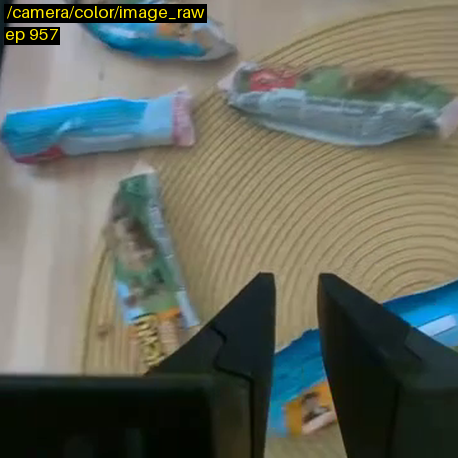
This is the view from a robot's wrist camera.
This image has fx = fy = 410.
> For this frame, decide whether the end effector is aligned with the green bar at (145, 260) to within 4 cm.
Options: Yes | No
No
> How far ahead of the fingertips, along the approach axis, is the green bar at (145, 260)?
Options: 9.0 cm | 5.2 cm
9.0 cm
